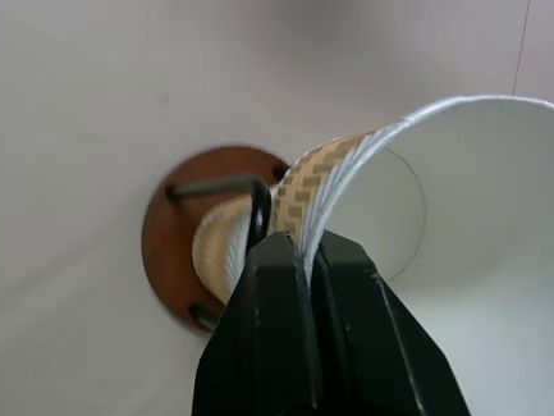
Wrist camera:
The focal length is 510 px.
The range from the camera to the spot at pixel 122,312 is 26.7 cm.
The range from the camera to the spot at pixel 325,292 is 7.3 cm.
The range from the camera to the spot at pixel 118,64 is 26.2 cm.
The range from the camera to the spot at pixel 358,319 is 6.7 cm.
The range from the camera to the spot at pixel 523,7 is 40.7 cm.
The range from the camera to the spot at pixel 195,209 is 28.0 cm.
